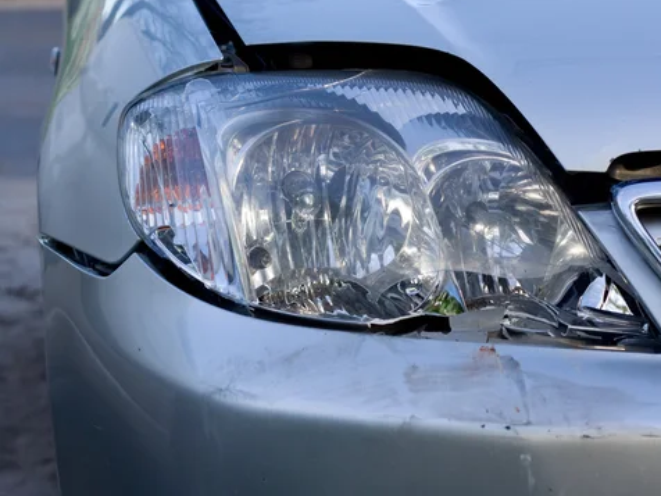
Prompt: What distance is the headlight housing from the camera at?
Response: Close to 4.7 feet.

